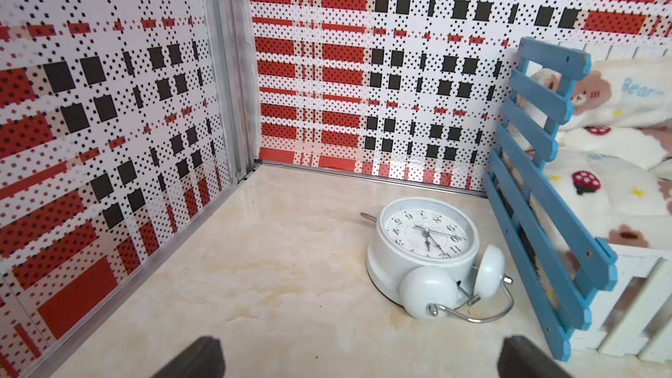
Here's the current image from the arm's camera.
Query: distance from fingertips to the alarm clock at (424,240)? Answer in mm. Digits only.
Result: 214
